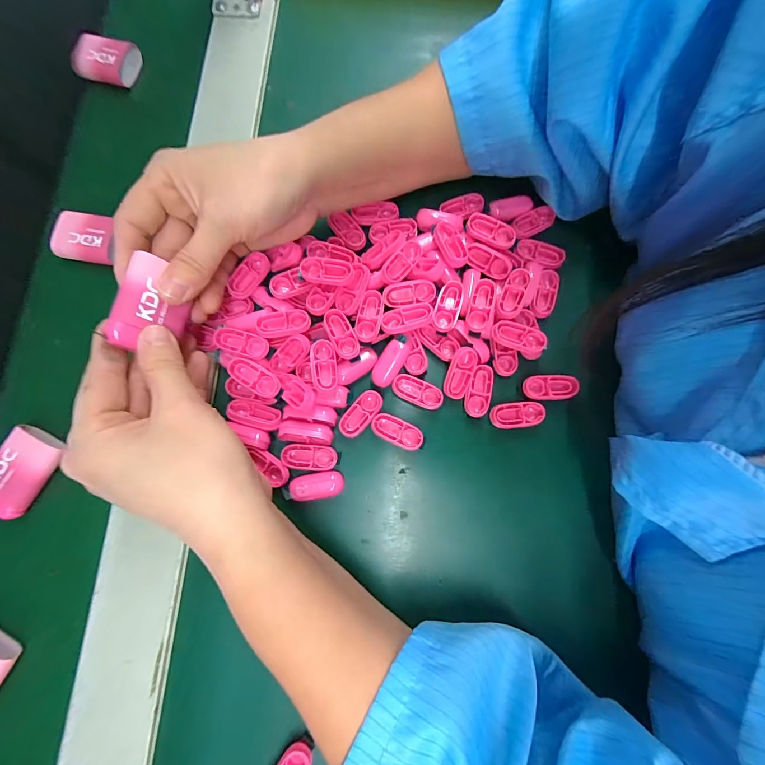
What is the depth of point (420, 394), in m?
0.235
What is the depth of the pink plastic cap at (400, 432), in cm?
23.3
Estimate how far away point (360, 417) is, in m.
0.231
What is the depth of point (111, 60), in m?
0.286
